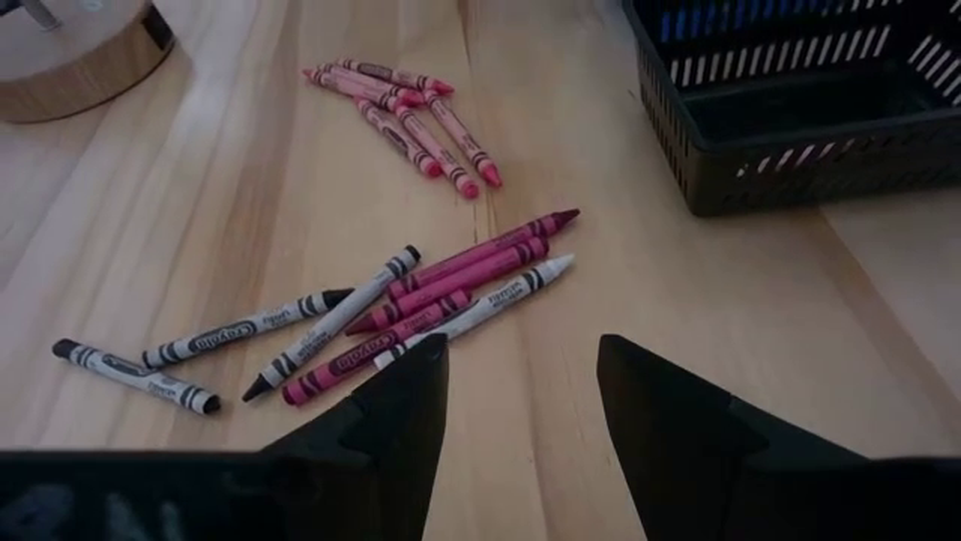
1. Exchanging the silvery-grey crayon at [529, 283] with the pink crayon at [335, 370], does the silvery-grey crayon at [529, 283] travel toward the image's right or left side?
left
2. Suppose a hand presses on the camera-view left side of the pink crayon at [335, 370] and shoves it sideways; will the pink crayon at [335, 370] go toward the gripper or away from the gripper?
toward the gripper
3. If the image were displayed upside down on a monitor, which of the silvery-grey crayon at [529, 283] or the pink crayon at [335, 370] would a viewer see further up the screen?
the pink crayon
